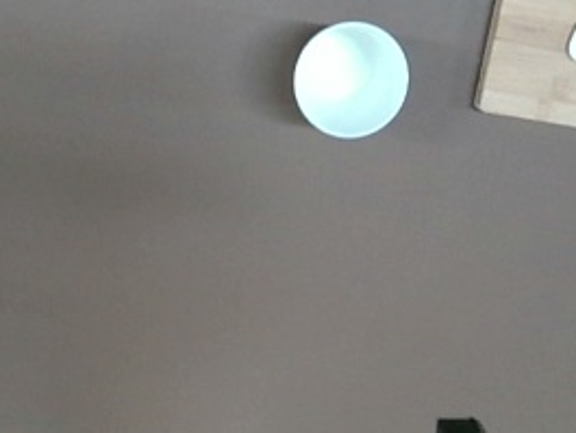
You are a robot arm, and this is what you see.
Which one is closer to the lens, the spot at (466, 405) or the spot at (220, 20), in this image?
The spot at (220, 20).
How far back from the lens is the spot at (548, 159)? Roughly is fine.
66 cm.
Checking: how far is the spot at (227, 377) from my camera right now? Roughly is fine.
70 cm.
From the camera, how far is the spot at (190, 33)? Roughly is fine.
62 cm.
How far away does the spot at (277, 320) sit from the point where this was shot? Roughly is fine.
69 cm.
